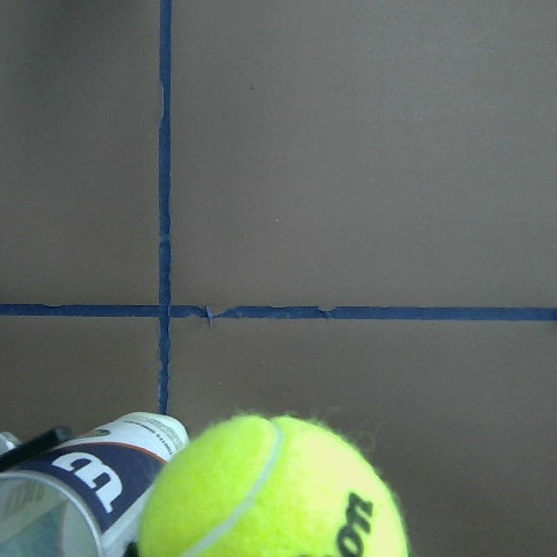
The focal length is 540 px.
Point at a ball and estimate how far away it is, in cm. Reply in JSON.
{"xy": [276, 486], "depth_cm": 13.1}
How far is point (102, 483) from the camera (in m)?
0.26
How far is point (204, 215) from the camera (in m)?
0.45
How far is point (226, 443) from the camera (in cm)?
14.6
